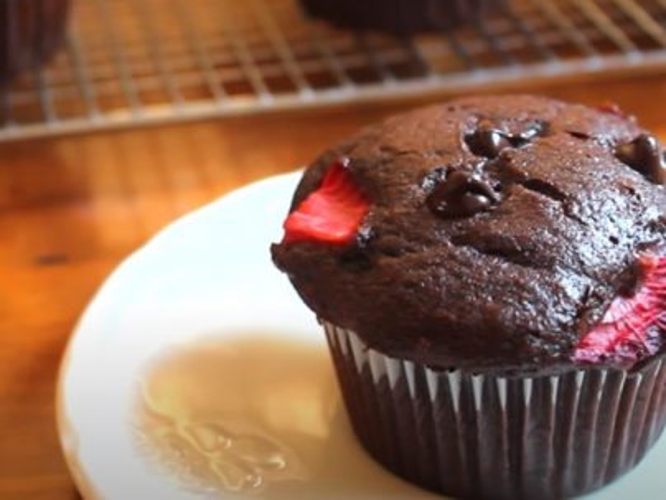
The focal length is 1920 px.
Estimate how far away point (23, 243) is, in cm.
44.8
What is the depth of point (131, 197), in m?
0.463
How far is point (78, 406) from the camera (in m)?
0.367
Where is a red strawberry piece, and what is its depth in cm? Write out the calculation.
Location: (328, 212)
Edges: (284, 241), (356, 187)
Apparent size = √((356 - 284)² + (241 - 187)²) = 90 px
Actual size ≈ 1.7 cm
Distance from the camera = focal length · actual size / apparent size = 1920 · 1.7 / 90 = 36.3 cm
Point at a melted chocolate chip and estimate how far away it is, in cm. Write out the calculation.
Location: (501, 139)
Edges: (467, 144), (546, 129)
Apparent size = √((546 - 467)² + (144 - 129)²) = 80 px
Actual size ≈ 1.5 cm
Distance from the camera = focal length · actual size / apparent size = 1920 · 1.5 / 80 = 36.0 cm
